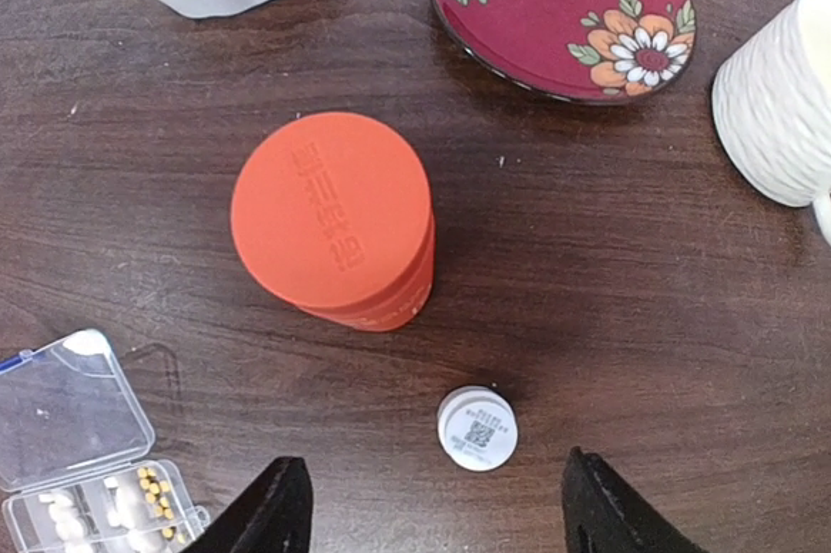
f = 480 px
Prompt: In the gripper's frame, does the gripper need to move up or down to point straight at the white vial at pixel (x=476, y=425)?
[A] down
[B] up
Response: A

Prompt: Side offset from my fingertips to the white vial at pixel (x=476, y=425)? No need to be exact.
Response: right: 14 millimetres

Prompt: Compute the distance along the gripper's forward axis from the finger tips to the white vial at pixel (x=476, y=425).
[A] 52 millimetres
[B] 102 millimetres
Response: A

